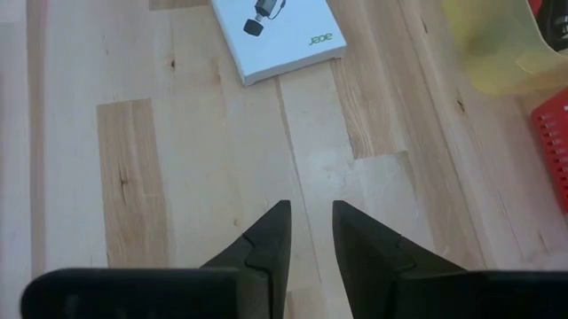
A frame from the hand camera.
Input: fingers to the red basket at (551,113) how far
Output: Distance is 22.2 cm.
